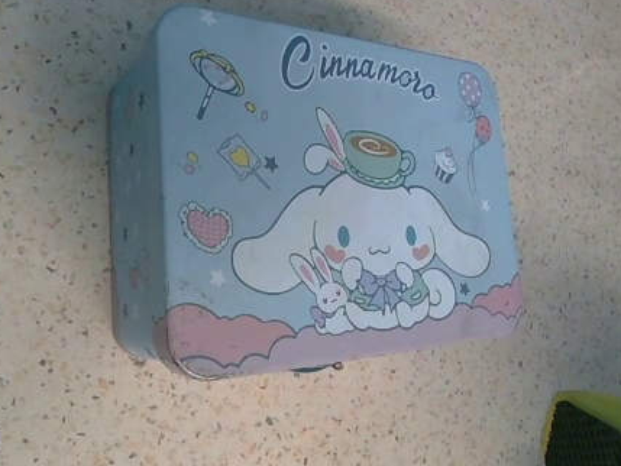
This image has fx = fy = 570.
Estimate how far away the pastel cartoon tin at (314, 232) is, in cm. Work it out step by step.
Actual size ~ 12.7 cm
Endpoints: (307, 30), (320, 364)
Apparent size = sqrt((320 - 307)**2 + (364 - 30)**2) = 334 px
Distance = focal length * actual size / apparent size = 570 * 12.7 / 334 = 21.7 cm
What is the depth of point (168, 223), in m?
0.181
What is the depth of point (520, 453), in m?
0.351
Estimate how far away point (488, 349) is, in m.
0.351
